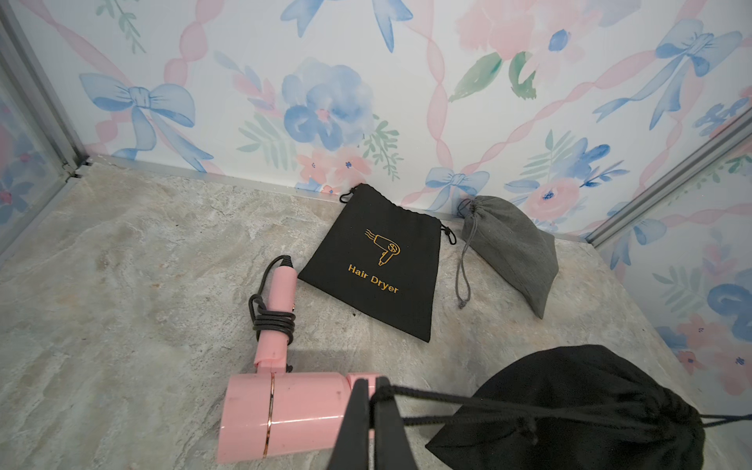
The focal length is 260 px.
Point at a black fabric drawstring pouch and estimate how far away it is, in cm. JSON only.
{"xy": [372, 265], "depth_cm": 45.0}
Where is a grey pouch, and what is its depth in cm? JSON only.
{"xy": [499, 232], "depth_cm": 48.2}
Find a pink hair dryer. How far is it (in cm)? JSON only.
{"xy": [283, 412], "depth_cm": 23.8}
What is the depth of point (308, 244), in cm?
44.2
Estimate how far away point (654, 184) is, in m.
0.64
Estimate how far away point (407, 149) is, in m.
0.51
